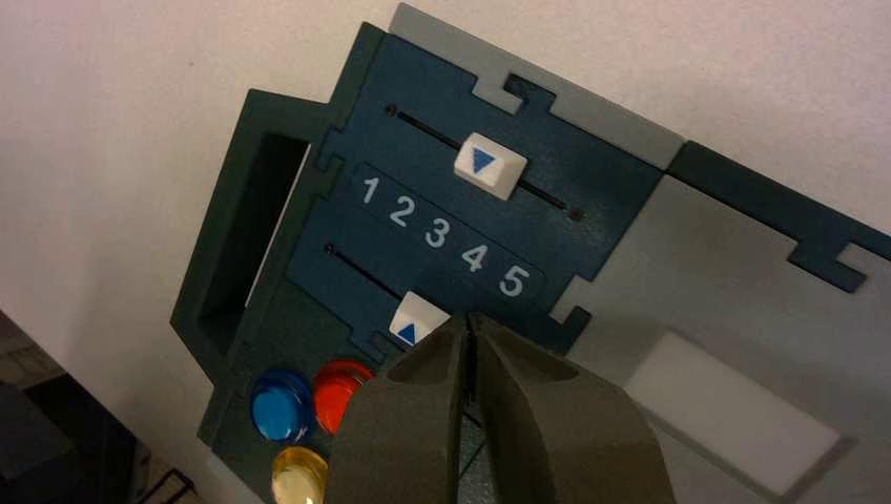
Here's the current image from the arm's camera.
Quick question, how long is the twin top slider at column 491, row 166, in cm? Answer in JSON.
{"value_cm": 1.9}
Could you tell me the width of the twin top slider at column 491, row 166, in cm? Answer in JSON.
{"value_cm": 1.4}
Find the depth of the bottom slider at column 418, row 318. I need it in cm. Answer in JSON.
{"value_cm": 15.2}
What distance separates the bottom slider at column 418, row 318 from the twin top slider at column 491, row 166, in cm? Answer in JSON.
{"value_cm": 5.8}
